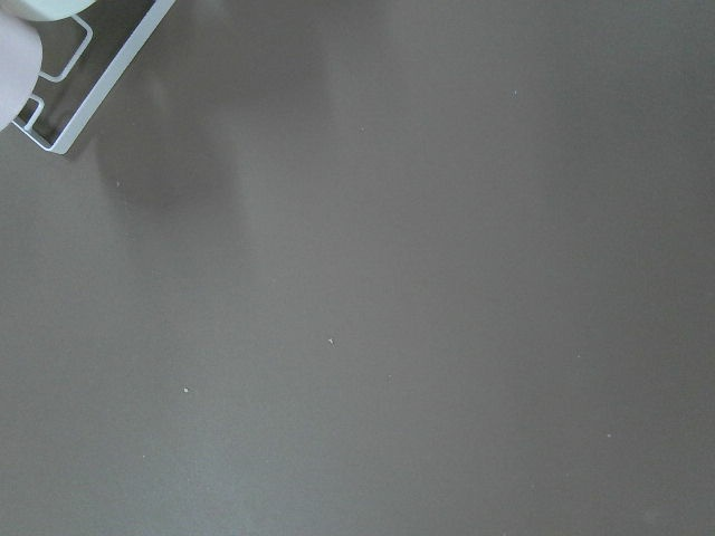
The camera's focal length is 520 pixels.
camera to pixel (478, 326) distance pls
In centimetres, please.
33.9
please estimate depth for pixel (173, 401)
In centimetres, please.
36.7
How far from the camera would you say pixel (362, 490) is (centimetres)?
35.3
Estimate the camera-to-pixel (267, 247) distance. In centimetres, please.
35.5
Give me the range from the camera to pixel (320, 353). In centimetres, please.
35.3
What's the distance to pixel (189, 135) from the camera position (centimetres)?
35.8
